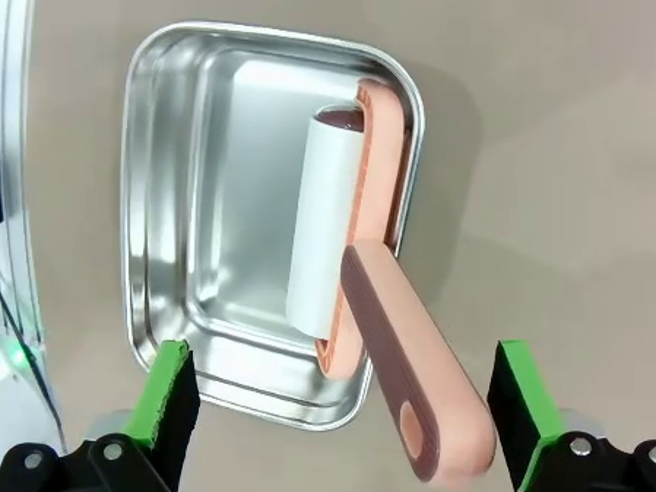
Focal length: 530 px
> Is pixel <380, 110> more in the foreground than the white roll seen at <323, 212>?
yes
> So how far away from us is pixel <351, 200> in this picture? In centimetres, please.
around 21.6 centimetres
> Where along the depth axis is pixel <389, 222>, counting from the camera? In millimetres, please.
around 212 millimetres
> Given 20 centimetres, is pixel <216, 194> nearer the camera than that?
no
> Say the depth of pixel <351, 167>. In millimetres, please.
around 212 millimetres
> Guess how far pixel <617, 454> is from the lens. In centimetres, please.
around 9.1 centimetres
